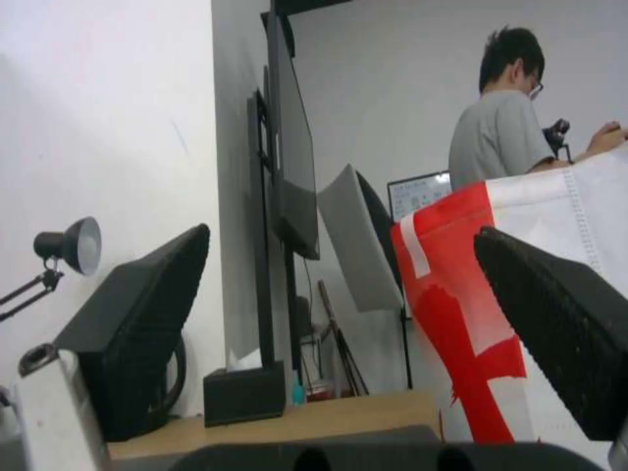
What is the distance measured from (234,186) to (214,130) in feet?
0.542

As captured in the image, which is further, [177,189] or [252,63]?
[252,63]

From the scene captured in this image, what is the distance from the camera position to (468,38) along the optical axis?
301.7cm

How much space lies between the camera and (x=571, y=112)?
2771 mm

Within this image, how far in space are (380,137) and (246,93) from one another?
1949mm

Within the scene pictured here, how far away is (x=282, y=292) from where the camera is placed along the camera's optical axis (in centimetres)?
150.3

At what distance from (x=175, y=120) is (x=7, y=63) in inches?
27.05

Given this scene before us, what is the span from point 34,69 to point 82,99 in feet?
0.713

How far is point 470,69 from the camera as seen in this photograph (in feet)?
9.766

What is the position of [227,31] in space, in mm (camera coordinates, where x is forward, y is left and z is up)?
(1220, 351, 589)

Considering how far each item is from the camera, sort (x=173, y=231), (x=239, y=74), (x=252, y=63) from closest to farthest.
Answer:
1. (x=173, y=231)
2. (x=239, y=74)
3. (x=252, y=63)

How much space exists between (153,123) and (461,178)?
1.074 meters

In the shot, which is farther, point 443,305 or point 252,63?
point 252,63

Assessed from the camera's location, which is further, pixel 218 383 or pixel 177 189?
pixel 177 189

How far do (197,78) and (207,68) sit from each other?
0.129 ft

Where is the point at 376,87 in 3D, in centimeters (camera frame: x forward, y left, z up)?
(312.5, -56.6, 108.8)

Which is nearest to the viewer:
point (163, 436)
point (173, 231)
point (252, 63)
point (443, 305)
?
point (443, 305)

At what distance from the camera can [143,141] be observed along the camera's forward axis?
1.054 meters

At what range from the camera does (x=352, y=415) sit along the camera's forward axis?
0.744 metres

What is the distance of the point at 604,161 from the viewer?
12.58 inches

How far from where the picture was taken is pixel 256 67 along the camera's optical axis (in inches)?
60.09

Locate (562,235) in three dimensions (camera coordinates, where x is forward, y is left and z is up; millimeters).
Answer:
(324, -249, 0)

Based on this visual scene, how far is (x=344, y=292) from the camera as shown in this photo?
2950 mm
